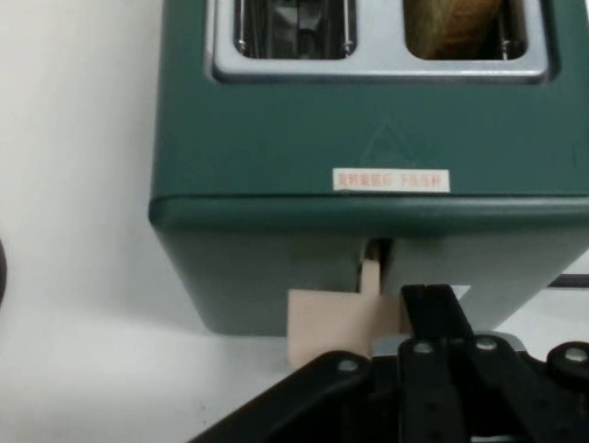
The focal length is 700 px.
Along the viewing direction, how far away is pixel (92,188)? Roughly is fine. It's 35 cm away.
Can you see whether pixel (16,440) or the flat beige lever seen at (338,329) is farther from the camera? Pixel (16,440), it's more distant.
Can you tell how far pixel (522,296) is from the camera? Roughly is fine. About 24 cm from the camera.
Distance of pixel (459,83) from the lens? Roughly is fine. About 19 cm from the camera.
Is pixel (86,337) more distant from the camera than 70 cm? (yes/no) no
